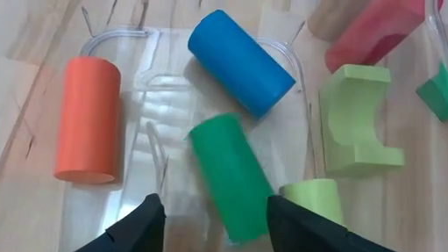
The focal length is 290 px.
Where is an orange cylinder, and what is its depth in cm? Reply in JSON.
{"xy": [87, 118], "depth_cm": 13.8}
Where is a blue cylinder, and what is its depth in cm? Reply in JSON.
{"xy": [240, 64], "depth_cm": 15.6}
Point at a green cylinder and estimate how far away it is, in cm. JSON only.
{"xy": [232, 176], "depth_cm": 14.2}
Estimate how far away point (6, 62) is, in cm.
17.6
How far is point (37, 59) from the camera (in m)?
0.178
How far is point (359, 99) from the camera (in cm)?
17.3
